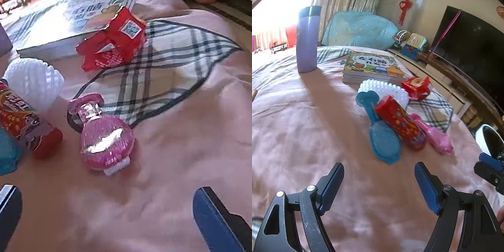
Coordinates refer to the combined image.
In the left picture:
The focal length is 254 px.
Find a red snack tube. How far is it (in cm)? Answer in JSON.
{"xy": [19, 117], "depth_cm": 20.4}
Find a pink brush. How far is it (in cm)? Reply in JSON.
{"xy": [105, 142], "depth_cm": 17.9}
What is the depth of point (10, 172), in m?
0.209
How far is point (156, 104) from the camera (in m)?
0.199
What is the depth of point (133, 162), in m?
0.169
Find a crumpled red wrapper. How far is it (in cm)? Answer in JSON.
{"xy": [113, 39], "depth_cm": 24.2}
